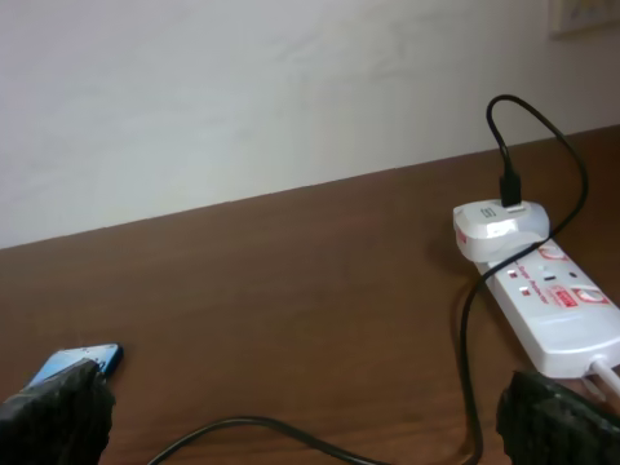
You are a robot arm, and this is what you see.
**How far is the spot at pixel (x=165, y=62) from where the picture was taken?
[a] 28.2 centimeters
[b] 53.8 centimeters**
b

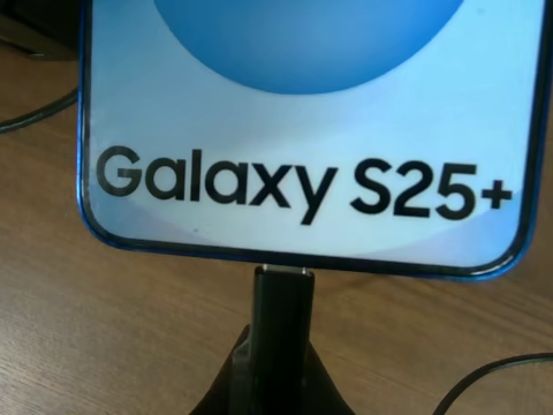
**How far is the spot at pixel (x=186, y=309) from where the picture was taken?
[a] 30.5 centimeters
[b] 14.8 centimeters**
a

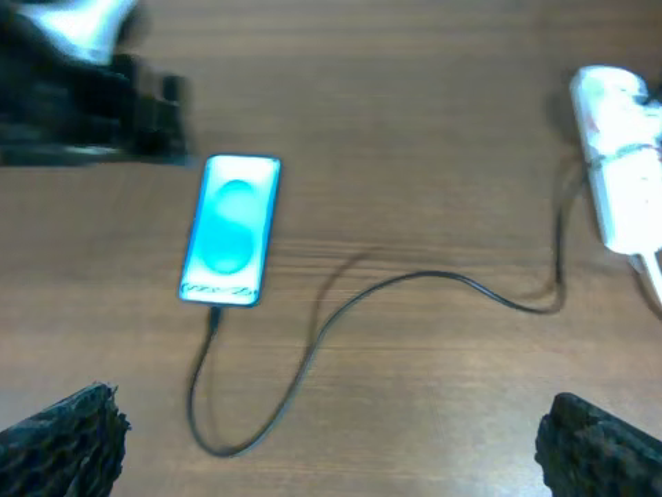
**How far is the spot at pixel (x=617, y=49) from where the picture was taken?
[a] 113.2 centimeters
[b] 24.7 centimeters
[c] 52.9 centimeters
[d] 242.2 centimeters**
c

